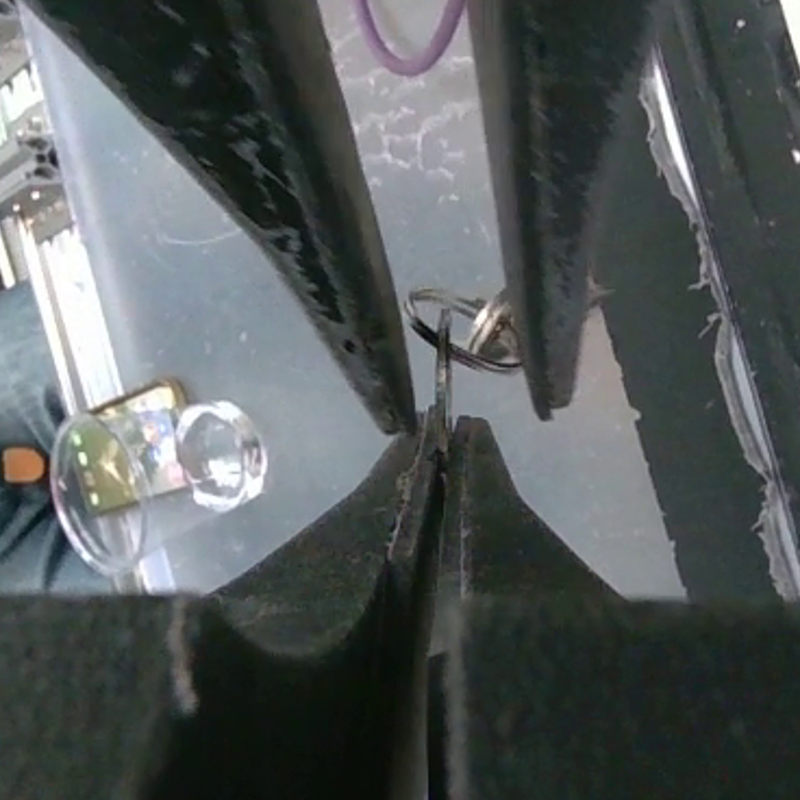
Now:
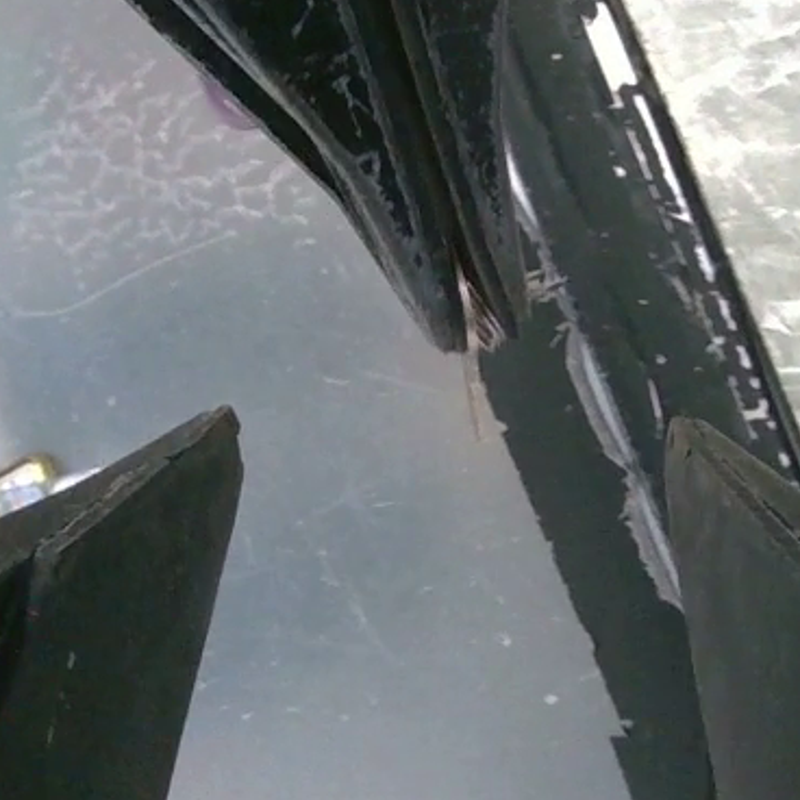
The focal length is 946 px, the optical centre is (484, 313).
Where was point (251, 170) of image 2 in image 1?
[401, 118]
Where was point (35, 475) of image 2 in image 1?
[166, 399]
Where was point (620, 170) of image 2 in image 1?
[798, 155]
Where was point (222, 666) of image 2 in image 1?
hidden
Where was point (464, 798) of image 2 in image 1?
hidden
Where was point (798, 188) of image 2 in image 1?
out of view
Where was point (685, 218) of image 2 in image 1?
out of view
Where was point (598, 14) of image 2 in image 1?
out of view
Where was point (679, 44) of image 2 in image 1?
out of view
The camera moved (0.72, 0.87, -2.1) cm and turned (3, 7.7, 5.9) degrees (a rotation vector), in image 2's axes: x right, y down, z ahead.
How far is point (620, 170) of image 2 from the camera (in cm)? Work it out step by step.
Same point in image 1: (798, 155)
Lens distortion: small
Without the rotation = (798, 155) rotated by (-3, -7.7, -5.9) degrees = (646, 186)
Parallax in x = 646 - 620 = 26 px
Pixels from centre = 646 - 484 = 162 px
Depth = (focal length * move right - pixels from centre * move ahead) / parallax = (946 * 0.72 - 162 * (-2.1)) / 26 = (681.12 - (-340.2)) / 26 = 1021.32 / 26 = 39.3 cm
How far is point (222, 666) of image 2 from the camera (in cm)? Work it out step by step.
Same point in image 1: hidden, so can't triangulate
Depth ~ 54.0 cm
